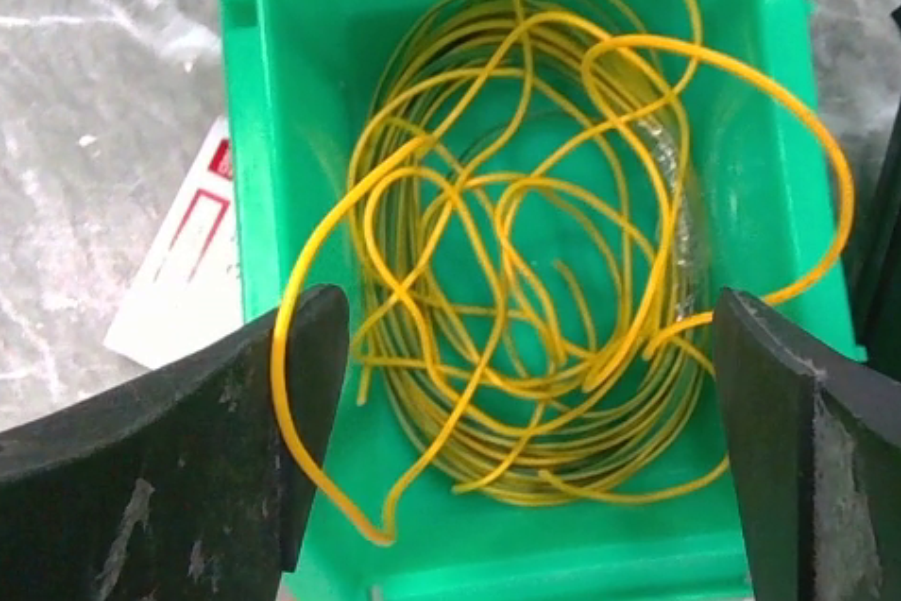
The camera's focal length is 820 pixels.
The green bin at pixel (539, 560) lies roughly 0.078 metres from the fingertips.
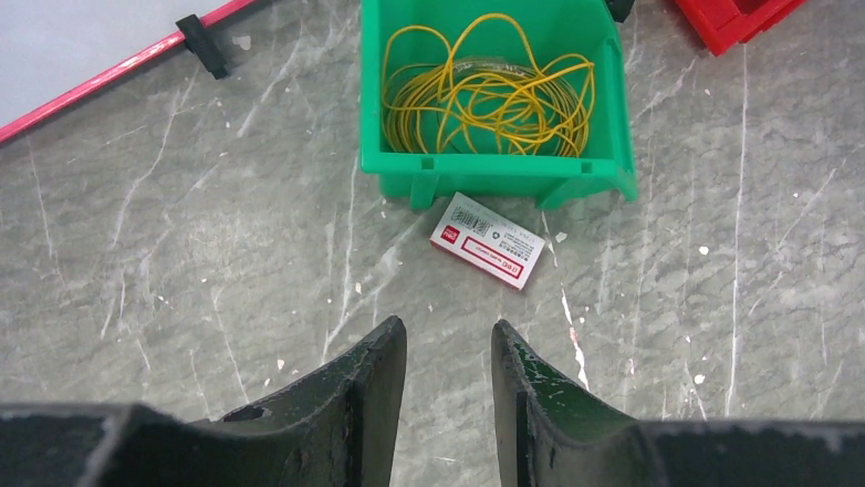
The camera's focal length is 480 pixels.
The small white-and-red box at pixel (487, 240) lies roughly 0.171 metres from the fingertips.
